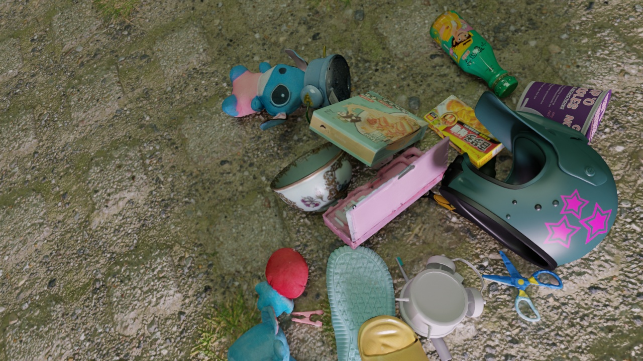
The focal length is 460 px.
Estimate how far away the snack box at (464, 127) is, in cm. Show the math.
Edges: (436, 105), (496, 155)
Real size ≈ 14.6 cm
Size in pixels = √((496 − 436)² + (155 − 105)²) = 78 px
Depth = focal length × real size ÷ size in pixels = 460 × 14.6 ÷ 78 = 86.1 cm
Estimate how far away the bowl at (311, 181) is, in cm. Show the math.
Edges: (285, 202), (347, 154)
Real size ≈ 14.8 cm
Size in pixels = √((347 − 285)² + (202 − 154)²) = 78 px
Depth = focal length × real size ÷ size in pixels = 460 × 14.8 ÷ 78 = 87.3 cm
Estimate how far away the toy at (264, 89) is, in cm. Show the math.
Edges: (221, 103), (301, 103)
Real size ≈ 16.8 cm
Size in pixels = 301 − 221 = 80 px
Depth = focal length × real size ÷ size in pixels = 460 × 16.8 ÷ 80 = 96.6 cm
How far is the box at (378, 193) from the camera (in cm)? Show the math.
Edges: (332, 231), (449, 143)
Real size ≈ 25.5 cm
Size in pixels = √((449 − 332)² + (231 − 143)²) = 146 px
Depth = focal length × real size ÷ size in pixels = 460 × 25.5 ÷ 146 = 80.3 cm
